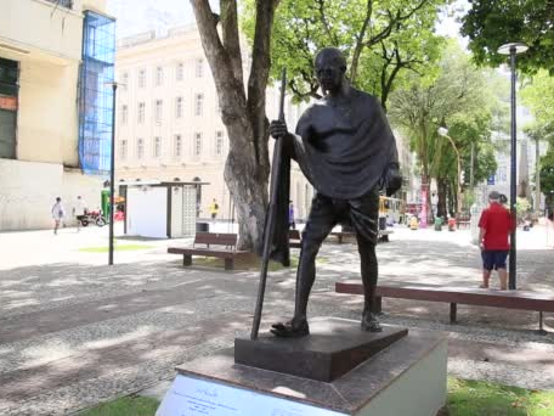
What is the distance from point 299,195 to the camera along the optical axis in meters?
48.6

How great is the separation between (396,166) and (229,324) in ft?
12.4

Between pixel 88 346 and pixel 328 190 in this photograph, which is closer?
pixel 328 190

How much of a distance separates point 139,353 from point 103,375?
70cm

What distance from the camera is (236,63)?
41.3 ft

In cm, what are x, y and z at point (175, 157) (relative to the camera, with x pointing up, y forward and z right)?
(471, 5002, -944)

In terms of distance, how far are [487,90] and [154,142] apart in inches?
1190

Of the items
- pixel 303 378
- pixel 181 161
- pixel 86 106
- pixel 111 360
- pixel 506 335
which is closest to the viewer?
pixel 303 378

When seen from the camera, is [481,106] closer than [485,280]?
No

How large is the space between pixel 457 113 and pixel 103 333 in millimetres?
35622

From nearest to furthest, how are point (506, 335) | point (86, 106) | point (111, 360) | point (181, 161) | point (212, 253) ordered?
point (111, 360) → point (506, 335) → point (212, 253) → point (86, 106) → point (181, 161)

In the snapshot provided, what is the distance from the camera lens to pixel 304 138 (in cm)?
374

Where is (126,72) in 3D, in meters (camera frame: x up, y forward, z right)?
(13.32, 52.87, -14.73)

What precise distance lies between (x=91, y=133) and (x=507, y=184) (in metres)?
61.2

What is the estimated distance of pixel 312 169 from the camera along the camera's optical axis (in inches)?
144

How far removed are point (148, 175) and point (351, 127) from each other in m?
49.7

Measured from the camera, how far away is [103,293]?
9020 mm

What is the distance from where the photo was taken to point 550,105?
3061 cm

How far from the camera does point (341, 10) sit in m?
20.2

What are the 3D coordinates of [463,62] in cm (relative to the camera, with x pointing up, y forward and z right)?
(1028, 3737, 1321)

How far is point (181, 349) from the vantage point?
543 centimetres

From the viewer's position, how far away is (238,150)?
1254cm

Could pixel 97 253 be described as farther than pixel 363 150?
Yes
